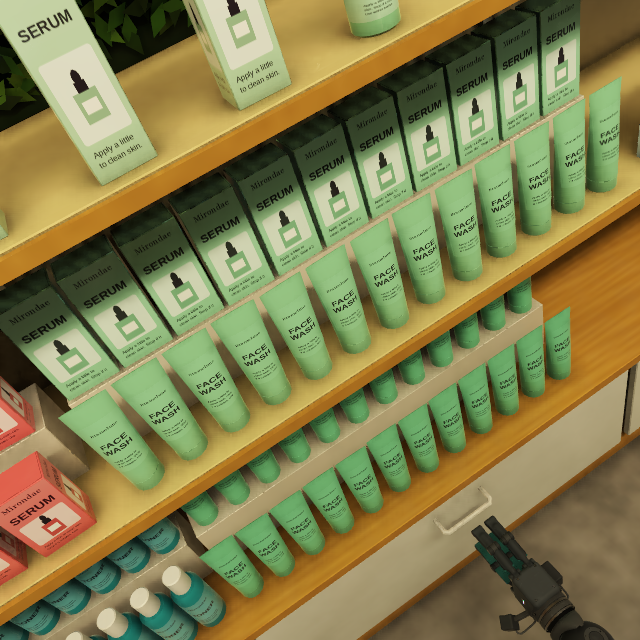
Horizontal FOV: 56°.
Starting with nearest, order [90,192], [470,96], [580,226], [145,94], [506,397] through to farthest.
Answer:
[90,192]
[145,94]
[470,96]
[580,226]
[506,397]

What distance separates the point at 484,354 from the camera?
119.3 cm

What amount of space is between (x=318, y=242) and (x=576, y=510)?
3.195 ft

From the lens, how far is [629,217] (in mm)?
1468

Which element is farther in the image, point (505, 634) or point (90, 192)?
point (505, 634)

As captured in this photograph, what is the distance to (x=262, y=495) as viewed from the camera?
1.086 meters

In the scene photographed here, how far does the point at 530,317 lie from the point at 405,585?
611 millimetres

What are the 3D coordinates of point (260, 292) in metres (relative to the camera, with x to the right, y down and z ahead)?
(-0.084, -0.039, 0.841)

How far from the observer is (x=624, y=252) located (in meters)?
1.394

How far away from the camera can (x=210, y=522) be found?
1.066m

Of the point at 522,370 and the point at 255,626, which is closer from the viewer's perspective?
the point at 255,626

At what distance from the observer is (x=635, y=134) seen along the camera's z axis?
3.399 feet

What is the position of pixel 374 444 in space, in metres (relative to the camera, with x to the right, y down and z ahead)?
(0.095, 0.217, 1.043)

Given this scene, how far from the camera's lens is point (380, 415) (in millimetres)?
1132

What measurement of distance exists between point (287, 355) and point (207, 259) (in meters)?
0.209

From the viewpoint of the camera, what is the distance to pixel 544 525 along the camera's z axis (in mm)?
1385

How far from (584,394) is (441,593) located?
0.557 meters

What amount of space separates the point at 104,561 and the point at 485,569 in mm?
830

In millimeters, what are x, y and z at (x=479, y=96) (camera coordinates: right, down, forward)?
(227, -319, 854)

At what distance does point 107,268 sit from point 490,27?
61.6 centimetres

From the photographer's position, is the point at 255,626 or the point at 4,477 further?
the point at 255,626

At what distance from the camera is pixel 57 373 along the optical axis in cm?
76.1

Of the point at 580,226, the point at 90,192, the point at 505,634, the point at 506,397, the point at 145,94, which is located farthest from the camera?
the point at 505,634
